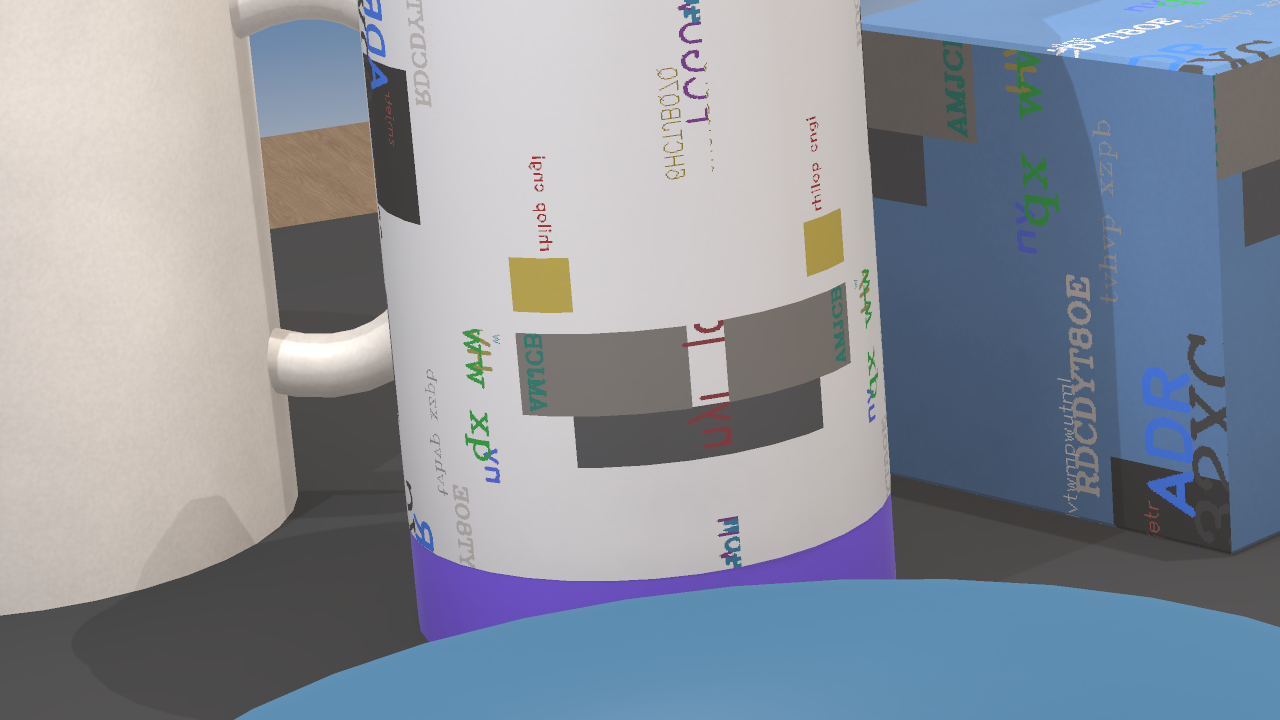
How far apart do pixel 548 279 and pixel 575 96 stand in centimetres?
2.5

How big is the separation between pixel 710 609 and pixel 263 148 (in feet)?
15.022

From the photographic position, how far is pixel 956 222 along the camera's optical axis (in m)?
0.612

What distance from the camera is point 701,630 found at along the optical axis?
0.534 m

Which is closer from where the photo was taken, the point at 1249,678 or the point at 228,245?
the point at 1249,678

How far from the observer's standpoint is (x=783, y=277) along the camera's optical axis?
0.549m

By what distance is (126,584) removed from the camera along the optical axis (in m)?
0.611

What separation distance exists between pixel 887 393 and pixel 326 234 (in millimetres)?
209

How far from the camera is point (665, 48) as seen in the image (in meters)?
0.534

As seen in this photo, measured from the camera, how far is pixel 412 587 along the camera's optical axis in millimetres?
604

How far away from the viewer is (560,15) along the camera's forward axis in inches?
20.96

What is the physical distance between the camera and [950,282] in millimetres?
616

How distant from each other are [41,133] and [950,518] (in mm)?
146

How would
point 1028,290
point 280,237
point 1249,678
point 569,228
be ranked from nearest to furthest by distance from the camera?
point 1249,678
point 569,228
point 1028,290
point 280,237

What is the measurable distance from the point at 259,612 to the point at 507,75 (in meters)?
0.104

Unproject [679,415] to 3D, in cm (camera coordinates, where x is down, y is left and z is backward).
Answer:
(0.7, -0.5, -54.8)

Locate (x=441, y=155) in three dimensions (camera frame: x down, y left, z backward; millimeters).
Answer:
(-27, 26, -546)

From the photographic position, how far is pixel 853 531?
0.567 meters

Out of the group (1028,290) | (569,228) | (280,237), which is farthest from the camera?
(280,237)

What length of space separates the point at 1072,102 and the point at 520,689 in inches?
5.07

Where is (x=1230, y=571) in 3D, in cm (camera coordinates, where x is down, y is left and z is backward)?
(3.0, -8.4, -58.3)

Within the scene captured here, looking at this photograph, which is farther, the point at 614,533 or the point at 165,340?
the point at 165,340
